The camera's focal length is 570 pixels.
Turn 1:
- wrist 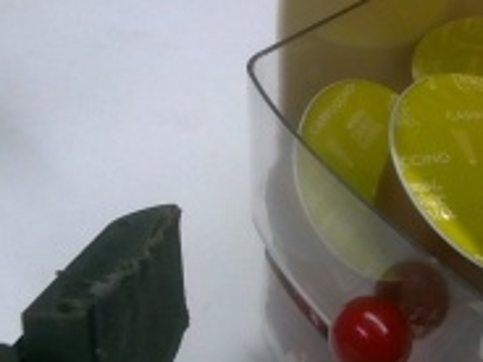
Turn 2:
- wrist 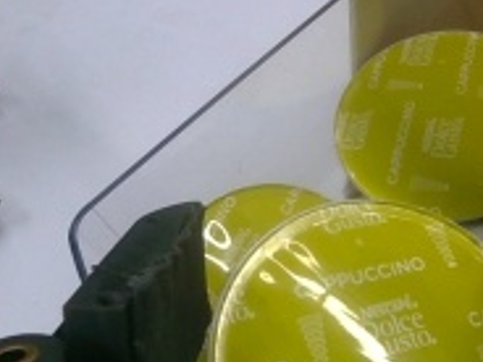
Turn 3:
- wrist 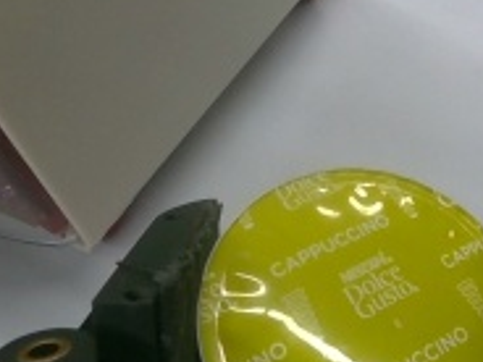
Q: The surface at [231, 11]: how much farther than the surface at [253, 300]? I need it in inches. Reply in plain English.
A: Relative to the surface at [253, 300], the surface at [231, 11] is further back by 3.5 inches.
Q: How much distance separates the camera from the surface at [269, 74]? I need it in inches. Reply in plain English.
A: The surface at [269, 74] has a depth from the camera of 8.4 inches.
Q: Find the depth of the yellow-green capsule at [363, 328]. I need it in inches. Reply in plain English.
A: The picture puts the yellow-green capsule at [363, 328] at a depth of 3.2 inches.
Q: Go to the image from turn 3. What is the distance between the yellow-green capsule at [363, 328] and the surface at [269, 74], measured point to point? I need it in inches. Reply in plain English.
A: A string stretched from the yellow-green capsule at [363, 328] to the surface at [269, 74] would measure 5.8 inches.
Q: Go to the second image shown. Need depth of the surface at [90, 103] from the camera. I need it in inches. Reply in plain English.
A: The surface at [90, 103] has a depth from the camera of 14.4 inches.
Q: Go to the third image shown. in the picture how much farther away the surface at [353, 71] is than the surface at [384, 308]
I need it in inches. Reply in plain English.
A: Taking the surface at [384, 308] as the reference, the surface at [353, 71] is farther away by 5.1 inches.
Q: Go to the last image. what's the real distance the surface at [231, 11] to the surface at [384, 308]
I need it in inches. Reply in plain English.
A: The segment joining the surface at [231, 11] and the surface at [384, 308] has a length of 4.6 inches.
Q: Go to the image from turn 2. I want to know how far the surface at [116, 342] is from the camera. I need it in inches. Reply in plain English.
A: The depth at the surface at [116, 342] is 2.7 inches.
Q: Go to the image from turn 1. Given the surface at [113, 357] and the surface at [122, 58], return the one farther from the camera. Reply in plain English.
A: Of the surface at [113, 357] and the surface at [122, 58], the camera is farther from the surface at [122, 58].
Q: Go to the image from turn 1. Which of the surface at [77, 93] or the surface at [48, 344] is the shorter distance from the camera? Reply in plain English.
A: Comparing how far the surface at [77, 93] and the surface at [48, 344] are from the camera, the nearer is the surface at [48, 344].
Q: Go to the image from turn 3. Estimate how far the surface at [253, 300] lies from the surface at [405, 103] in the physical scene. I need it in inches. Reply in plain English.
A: The distance separating the surface at [405, 103] and the surface at [253, 300] is roughly 5.3 inches.
